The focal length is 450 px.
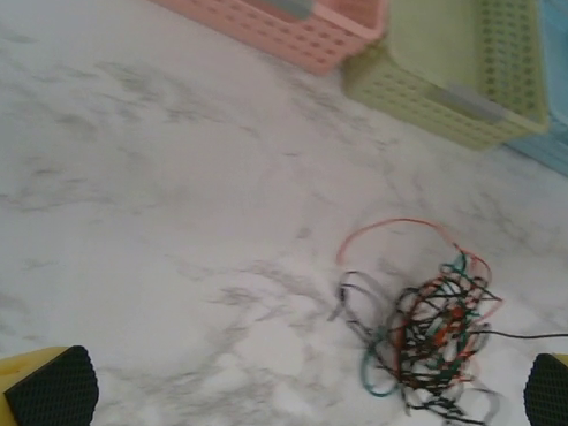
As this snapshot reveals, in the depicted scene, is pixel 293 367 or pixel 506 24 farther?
pixel 506 24

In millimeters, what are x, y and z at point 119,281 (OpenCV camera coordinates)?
(-111, 47, 307)

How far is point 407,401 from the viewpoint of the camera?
382 millimetres

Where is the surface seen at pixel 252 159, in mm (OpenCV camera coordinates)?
(-26, -44, 381)

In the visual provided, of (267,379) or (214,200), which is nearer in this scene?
(267,379)

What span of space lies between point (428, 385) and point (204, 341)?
19.1 cm

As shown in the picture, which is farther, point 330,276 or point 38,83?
point 330,276

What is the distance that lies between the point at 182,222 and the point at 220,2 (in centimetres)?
17.5

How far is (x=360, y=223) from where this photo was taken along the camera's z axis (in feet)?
1.353

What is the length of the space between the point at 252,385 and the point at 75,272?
0.480ft

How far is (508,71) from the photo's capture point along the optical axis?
51.1cm

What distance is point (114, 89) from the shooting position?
344 mm

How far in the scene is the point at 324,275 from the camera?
380mm

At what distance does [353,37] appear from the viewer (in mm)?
372

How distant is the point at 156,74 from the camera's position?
363 mm

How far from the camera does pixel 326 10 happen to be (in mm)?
347

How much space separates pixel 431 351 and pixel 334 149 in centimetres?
20.1
